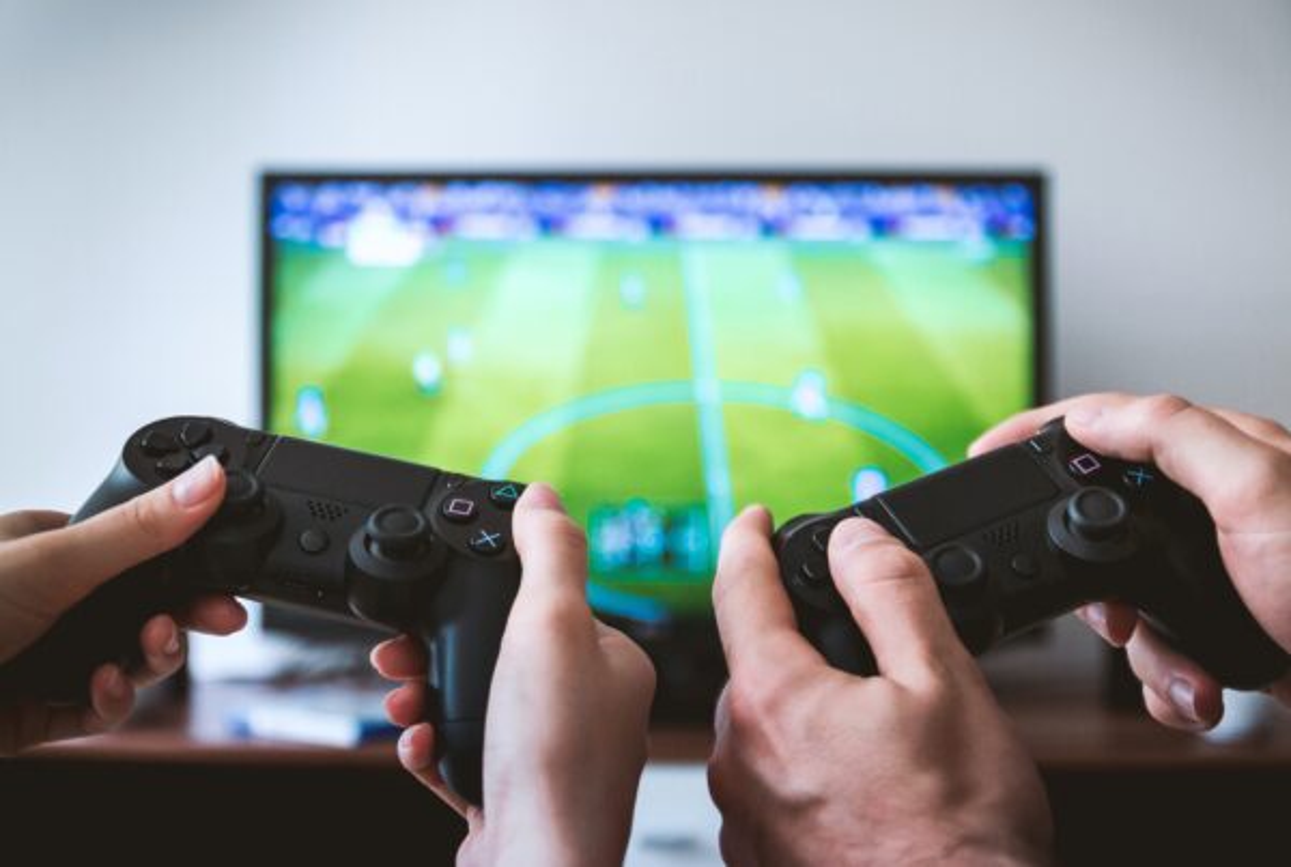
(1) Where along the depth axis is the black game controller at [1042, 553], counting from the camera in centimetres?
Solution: ~55.6 centimetres
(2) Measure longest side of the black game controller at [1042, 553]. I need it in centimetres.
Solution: ~14.5 centimetres
